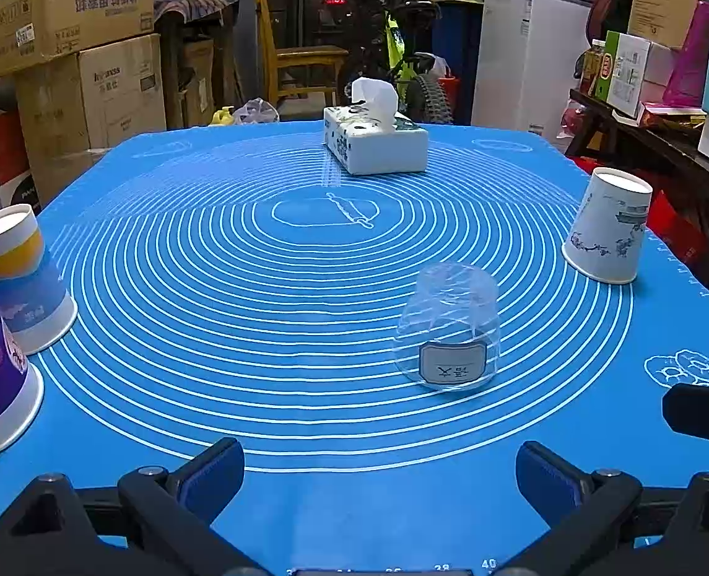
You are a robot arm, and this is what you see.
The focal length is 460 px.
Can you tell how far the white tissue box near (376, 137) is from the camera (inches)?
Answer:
18.7 inches
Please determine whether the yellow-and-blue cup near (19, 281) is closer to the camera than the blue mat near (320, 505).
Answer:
no
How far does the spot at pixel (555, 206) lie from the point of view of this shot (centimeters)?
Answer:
44.9 centimeters
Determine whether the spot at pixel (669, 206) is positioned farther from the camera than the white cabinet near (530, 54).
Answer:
no
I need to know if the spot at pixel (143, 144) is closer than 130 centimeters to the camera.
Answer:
yes
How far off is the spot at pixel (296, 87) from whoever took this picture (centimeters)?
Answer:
219.2 centimeters
